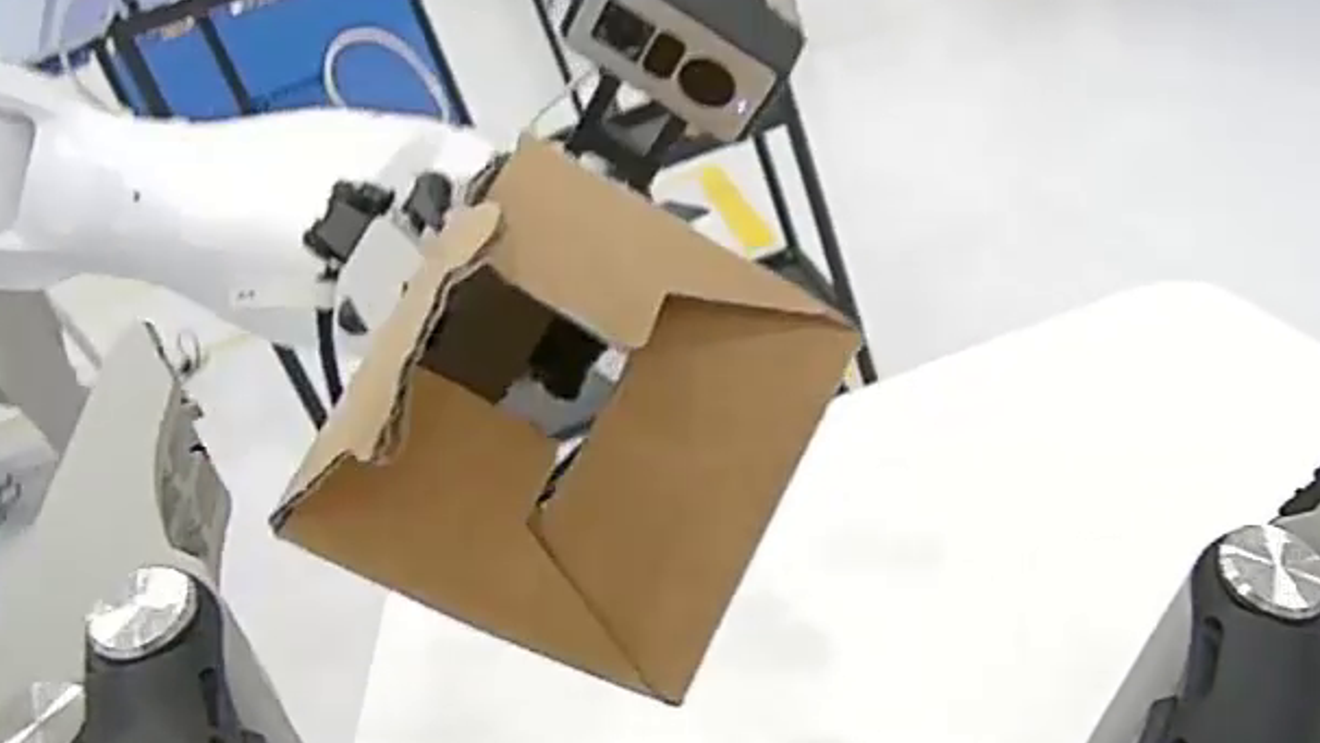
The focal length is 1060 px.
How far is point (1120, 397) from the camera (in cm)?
61.8
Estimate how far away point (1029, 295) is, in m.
2.139
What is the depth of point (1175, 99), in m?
2.857
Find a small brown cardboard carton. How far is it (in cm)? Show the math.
Position in the image: (608, 565)
Edge pixels: (470, 622), (673, 219)
Size in pixels = sqrt((673 - 470)**2 + (622 - 219)**2) = 451 px
Real size ~ 8.3 cm
Depth = focal length * real size / size in pixels = 1060 * 8.3 / 451 = 19.5 cm
